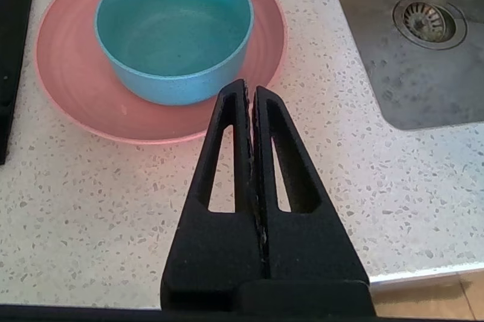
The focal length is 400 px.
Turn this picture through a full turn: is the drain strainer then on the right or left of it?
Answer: Right
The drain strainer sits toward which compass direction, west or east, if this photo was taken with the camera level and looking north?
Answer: East
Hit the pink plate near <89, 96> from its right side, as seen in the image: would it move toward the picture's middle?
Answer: No
